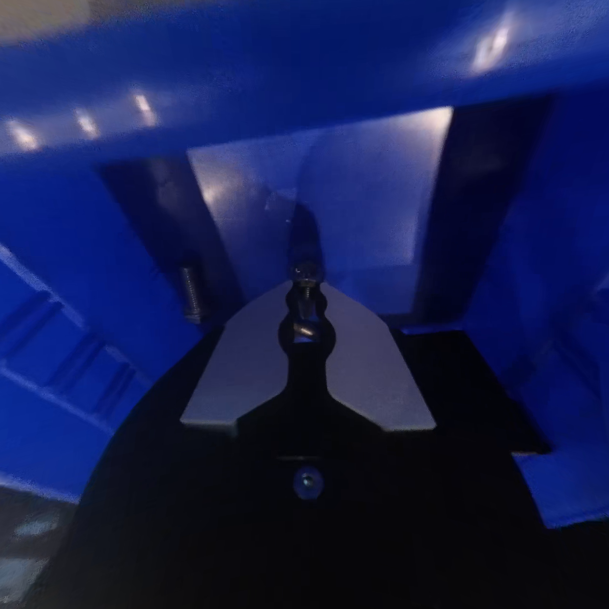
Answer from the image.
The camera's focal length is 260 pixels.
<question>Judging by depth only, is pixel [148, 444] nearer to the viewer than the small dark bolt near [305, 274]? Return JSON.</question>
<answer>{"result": true}</answer>
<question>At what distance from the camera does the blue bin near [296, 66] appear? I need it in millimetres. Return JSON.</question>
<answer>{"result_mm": 41}</answer>
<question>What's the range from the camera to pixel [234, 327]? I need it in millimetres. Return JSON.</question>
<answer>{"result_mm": 96}</answer>
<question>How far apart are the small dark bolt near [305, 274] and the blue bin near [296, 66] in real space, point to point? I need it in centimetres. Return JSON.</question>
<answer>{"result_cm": 9.3}</answer>
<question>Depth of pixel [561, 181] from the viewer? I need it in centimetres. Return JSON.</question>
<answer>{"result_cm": 9.3}</answer>
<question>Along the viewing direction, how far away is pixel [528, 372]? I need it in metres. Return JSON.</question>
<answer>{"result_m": 0.123}</answer>
